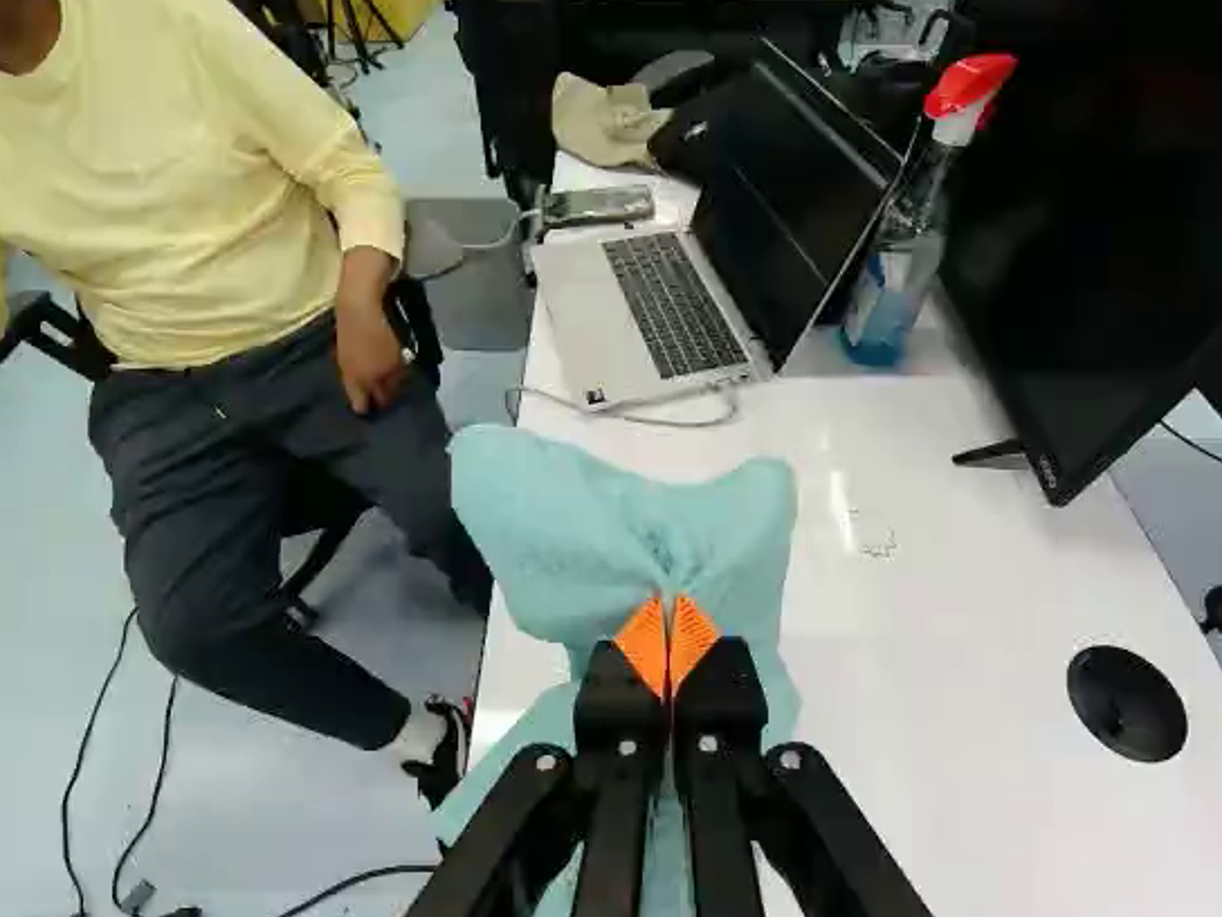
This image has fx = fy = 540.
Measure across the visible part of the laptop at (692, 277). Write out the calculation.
True span ≈ 37.0 cm
Opposite edges: (569, 390), (860, 125)
Apparent span = √((860 - 569)² + (390 - 125)²) = 394 px
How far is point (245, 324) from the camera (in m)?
0.75
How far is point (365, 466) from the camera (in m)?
0.78
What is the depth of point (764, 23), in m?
1.41
